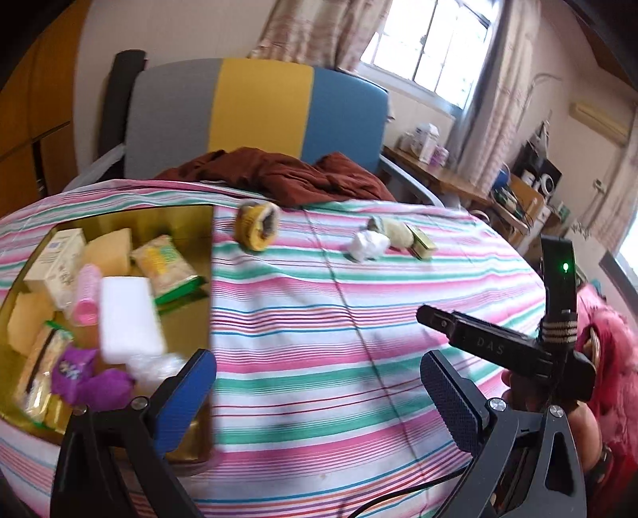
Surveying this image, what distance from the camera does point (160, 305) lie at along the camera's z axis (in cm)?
21.8

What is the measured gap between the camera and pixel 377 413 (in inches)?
7.29

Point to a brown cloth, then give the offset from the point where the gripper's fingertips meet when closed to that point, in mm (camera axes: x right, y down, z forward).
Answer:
(278, 175), offset (-69, -219, 277)

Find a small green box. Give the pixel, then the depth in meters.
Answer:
(420, 241), 0.408 meters

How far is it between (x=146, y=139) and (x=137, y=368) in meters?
0.996

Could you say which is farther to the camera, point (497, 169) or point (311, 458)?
point (497, 169)

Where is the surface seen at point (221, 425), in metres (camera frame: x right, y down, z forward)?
(-0.072, 0.111, 0.151)

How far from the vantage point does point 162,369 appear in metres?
0.133

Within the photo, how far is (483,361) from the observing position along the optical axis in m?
0.257

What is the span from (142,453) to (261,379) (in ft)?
0.510

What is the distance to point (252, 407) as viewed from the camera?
0.170 meters

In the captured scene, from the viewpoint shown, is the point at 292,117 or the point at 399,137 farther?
the point at 399,137

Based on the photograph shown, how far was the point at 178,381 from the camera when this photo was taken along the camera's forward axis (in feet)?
0.251

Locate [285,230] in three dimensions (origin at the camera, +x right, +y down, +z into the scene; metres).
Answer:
(-0.048, -0.072, 0.363)

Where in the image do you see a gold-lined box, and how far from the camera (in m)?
(199, 222), 0.285 m

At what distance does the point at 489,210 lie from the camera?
1.495m

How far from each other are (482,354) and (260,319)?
0.659 ft

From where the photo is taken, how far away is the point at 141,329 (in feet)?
0.534

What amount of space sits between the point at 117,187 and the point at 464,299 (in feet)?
2.358

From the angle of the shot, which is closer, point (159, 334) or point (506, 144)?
point (159, 334)

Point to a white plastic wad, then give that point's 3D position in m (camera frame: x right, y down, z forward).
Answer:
(367, 245), at (0.071, -0.047, 0.340)

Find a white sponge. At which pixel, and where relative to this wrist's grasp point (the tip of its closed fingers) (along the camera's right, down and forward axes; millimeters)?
[130,314], offset (-163, -3, 35)

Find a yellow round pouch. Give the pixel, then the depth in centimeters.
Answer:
(255, 224), 28.5 centimeters
